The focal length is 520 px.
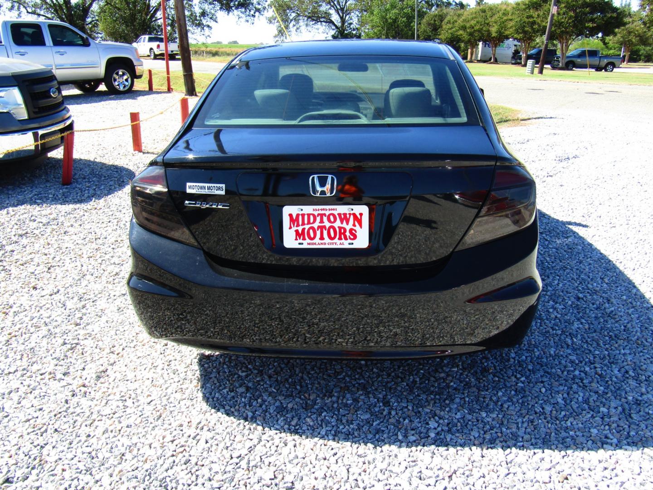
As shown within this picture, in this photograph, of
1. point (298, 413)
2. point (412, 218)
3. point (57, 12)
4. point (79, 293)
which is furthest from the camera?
point (57, 12)

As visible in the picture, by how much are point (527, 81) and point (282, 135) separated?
23.2 meters

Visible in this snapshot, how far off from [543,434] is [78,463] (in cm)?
194

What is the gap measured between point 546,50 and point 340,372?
99.8 feet

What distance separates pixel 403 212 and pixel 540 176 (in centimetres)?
515

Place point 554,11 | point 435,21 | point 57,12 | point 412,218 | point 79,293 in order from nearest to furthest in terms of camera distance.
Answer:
point 412,218, point 79,293, point 554,11, point 57,12, point 435,21

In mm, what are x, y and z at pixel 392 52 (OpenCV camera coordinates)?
(382, -1116, 3010)

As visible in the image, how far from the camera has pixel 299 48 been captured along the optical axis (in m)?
3.18

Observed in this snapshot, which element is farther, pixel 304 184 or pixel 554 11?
pixel 554 11

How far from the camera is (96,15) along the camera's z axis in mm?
43562

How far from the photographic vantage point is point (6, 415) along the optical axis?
2.38 m

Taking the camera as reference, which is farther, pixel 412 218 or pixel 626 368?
pixel 626 368

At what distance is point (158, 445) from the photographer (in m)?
2.20

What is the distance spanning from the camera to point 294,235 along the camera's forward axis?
2062 mm

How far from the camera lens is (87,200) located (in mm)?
5602

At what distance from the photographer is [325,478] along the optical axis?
203 centimetres

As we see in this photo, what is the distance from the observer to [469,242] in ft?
6.73

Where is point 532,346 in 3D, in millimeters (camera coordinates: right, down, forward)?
(1135, 562, 2867)

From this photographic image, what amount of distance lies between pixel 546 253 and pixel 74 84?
15924 millimetres

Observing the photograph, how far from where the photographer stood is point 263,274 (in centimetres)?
211

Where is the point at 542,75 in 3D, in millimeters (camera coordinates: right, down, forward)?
(11929, -9376, 28672)

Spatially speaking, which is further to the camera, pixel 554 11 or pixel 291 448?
pixel 554 11

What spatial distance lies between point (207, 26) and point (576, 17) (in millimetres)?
31685
